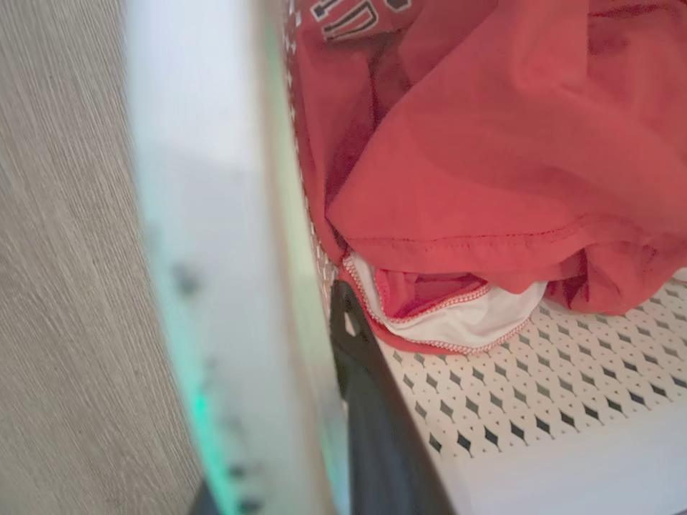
[request] What depth would a depth sensor at the camera report for pixel (94,327) in mm? Tell me briefly.
[reply] Roughly 303 millimetres from the viewpoint.
[request] distance pixel (656,115) and pixel (61,272)
(in mm) Tell me briefly.
[reply] ~396 millimetres
[request] From this vantage point, how far off is pixel (656,115) in mm? Tell me briefly.
[reply] 131 millimetres or so.
[request] Pixel (101,126) and pixel (498,307): which one is nearer to the camera? Answer in a sentence.
[reply] Pixel (498,307) is nearer.
[request] Note to self: check how much farther pixel (598,298) is from the camera than pixel (516,270). (in mm) Answer in a sentence.
[reply] My estimate is 24 millimetres.
[request] depth from camera for pixel (61,272)
(in mm) Tell me briefly.
[reply] About 285 millimetres.
[request] What distance is there between pixel (498,307) and pixel (101,126) in mm? Tell me briefly.
[reply] Roughly 305 millimetres.
[request] How long would a straight line from pixel (516,270) to pixel (598,298) be in mm? Tell me briefly.
[reply] Close to 60 millimetres.
